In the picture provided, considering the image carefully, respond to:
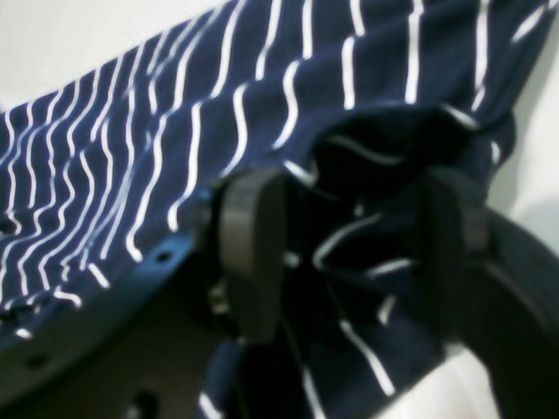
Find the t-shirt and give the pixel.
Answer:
(203,100)

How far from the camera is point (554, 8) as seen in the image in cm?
13.2

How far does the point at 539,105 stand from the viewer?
12.7 cm

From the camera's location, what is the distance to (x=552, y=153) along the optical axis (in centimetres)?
12.4

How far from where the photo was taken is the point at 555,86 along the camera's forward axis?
12.7 centimetres
